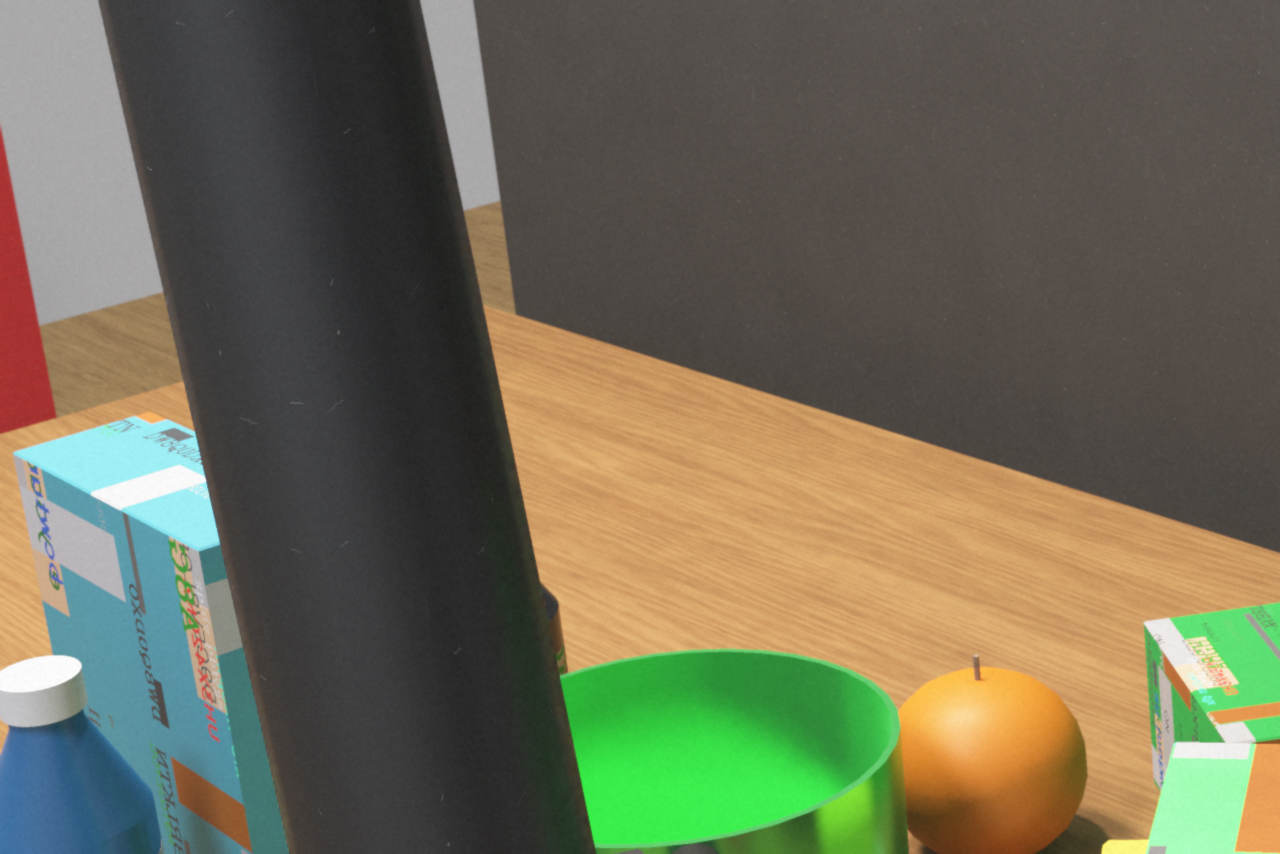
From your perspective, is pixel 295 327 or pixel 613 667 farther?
pixel 613 667

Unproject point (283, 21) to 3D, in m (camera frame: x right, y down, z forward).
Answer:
(-0.076, -0.086, 0.596)

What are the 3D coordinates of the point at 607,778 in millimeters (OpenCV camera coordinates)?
(-13, 141, 1128)

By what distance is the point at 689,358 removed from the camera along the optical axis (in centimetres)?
188.6

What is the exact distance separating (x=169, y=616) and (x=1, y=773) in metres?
0.082

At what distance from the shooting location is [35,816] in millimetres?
952

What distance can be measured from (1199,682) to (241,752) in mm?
371

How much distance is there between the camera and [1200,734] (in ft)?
3.527

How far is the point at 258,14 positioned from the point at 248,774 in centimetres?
45.1

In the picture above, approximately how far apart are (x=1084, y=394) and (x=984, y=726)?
0.501 m

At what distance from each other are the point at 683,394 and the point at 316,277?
1153 millimetres

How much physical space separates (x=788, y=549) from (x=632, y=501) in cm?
13.1

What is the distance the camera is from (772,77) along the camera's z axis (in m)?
1.720

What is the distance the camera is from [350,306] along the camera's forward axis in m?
0.606

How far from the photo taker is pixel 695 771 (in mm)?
1133

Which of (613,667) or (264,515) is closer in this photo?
(264,515)

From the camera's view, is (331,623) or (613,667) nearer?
(331,623)

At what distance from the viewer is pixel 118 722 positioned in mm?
1078

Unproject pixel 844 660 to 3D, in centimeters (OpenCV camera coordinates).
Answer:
(9.7, 11.1, 133.1)

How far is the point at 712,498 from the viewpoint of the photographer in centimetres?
156.6

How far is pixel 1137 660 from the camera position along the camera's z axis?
4.238ft
